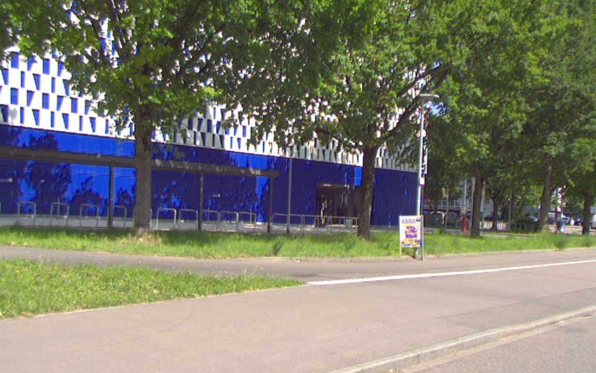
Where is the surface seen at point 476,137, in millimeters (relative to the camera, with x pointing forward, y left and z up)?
(28887, -8404, 2209)

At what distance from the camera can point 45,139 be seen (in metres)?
26.7

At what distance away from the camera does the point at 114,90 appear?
14.9m

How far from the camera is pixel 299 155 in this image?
4072cm

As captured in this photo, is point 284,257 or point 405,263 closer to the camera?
point 284,257

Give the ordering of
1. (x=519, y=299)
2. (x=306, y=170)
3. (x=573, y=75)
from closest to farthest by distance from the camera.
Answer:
(x=519, y=299) → (x=573, y=75) → (x=306, y=170)

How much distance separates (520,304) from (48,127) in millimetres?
22955

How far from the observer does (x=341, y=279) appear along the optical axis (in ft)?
37.2

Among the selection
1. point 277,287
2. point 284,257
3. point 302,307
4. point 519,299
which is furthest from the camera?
point 284,257

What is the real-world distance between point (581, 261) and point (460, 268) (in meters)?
6.75

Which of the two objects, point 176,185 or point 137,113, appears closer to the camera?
point 137,113

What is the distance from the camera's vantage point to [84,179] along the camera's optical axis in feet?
92.4

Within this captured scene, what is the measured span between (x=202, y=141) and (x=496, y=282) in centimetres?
2374

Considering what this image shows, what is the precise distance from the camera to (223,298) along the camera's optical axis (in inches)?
332

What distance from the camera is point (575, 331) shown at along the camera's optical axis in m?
8.51

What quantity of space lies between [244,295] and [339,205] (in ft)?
169

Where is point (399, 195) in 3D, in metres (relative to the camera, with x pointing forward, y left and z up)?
(51.09, -8.57, -0.82)

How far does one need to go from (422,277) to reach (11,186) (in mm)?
20021

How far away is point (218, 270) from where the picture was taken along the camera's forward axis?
10277mm

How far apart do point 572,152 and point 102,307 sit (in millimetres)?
27339

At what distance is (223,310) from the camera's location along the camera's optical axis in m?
7.62

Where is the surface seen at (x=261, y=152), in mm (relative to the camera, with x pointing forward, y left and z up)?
(37661, 2365, 2040)

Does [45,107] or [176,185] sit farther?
[176,185]
